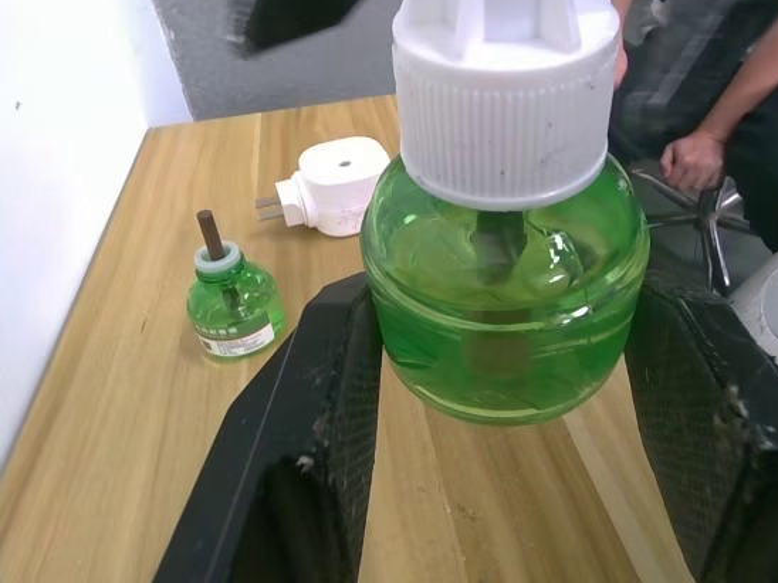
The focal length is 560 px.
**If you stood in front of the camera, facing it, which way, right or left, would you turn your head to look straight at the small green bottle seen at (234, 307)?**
right

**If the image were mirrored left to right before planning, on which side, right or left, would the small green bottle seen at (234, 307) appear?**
right

